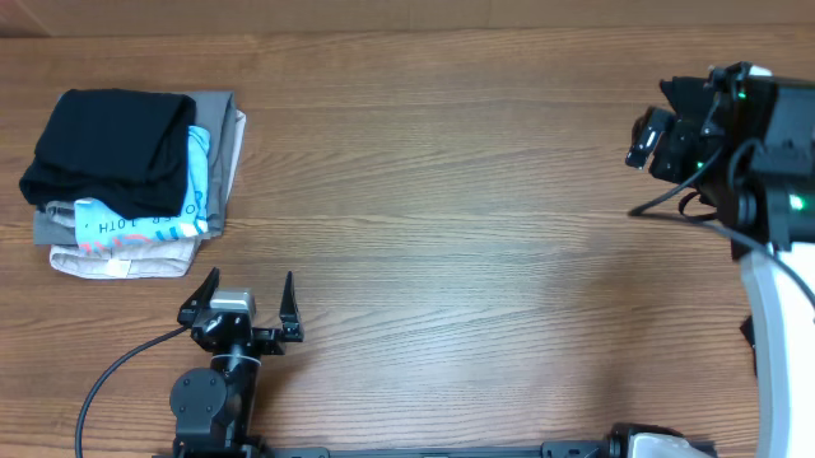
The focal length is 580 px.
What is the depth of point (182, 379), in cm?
58.9
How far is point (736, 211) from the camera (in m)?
0.457
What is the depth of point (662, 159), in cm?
60.7
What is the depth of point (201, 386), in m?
0.586
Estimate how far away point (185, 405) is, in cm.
57.6
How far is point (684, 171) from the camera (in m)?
0.600
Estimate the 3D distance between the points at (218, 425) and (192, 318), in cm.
14.9
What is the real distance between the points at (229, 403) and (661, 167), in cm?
51.2
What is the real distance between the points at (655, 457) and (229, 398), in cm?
45.2
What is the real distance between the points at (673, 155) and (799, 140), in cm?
14.2
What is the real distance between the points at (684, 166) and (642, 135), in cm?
5.3
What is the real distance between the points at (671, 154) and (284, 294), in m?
0.469
